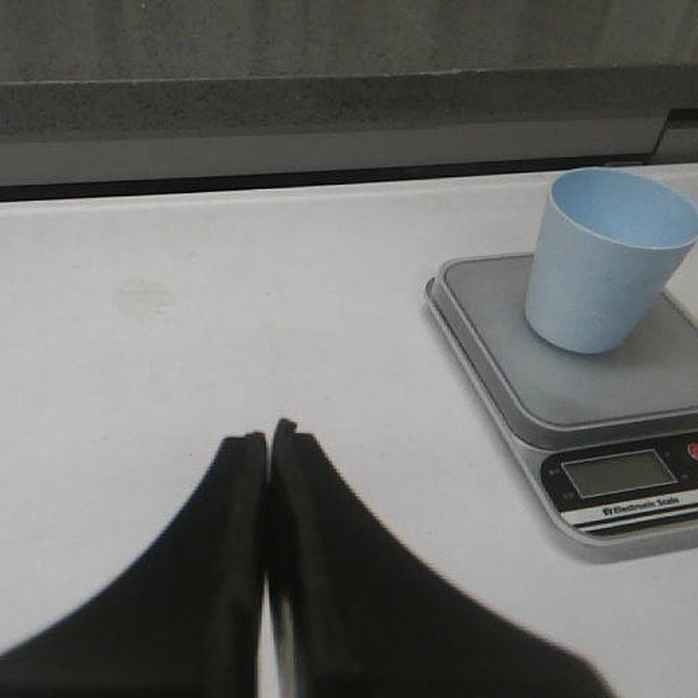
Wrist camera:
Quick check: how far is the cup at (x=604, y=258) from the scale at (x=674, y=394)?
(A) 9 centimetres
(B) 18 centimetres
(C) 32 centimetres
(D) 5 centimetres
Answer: (A)
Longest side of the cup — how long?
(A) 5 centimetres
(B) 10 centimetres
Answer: (B)
